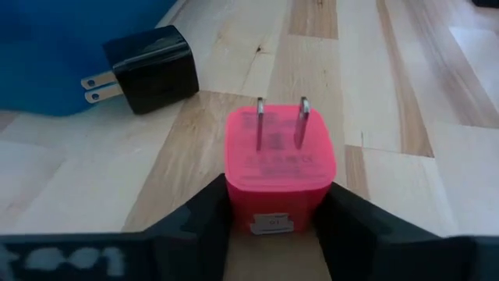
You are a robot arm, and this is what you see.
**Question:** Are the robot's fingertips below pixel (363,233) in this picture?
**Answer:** No.

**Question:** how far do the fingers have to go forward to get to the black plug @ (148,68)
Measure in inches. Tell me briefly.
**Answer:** About 1.2 inches along the axis.

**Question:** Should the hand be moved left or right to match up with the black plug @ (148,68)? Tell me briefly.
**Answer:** The answer is left.

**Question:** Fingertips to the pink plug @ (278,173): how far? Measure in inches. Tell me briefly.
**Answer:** Looks like 1.5 inches.

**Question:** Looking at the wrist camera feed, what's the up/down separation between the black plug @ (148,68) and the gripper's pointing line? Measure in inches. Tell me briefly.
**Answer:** Around 1.9 inches up, I think.

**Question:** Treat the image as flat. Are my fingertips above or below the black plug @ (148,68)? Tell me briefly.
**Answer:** In the image, the fingertips are below the black plug @ (148,68).

